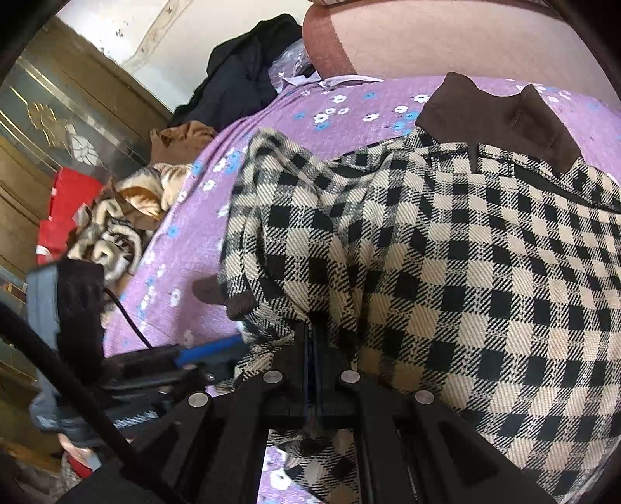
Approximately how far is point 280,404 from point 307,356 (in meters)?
0.030

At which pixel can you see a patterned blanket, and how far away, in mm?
[116, 229], 362 mm

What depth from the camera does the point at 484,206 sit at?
0.119 metres

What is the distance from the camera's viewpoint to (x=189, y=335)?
0.237 metres

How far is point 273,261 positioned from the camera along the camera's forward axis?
0.130m

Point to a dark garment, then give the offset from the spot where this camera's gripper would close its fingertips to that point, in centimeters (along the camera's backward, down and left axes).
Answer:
(240, 78), offset (-27.2, -45.6, 14.9)

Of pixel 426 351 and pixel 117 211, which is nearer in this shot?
pixel 426 351

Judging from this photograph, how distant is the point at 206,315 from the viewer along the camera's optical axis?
0.238 metres

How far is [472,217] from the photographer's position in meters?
0.118

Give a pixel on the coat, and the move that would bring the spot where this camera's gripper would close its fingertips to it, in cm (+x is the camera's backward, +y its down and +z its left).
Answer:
(446, 271), offset (2.1, -3.2, -7.1)

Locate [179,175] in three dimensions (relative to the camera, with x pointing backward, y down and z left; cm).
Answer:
(-40.9, -18.0, 25.7)

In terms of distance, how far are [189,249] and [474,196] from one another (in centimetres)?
33.8

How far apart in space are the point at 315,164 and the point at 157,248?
0.335 m

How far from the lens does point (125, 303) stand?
13.77 inches

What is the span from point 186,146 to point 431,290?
547 millimetres

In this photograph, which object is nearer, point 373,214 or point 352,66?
point 373,214

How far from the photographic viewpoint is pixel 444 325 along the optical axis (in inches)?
3.77

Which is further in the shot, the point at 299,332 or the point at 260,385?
the point at 299,332

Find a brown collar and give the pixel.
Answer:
[500,116]

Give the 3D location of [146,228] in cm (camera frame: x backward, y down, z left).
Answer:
(-39.0, -7.1, 31.6)

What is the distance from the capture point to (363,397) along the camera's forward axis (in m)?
0.069
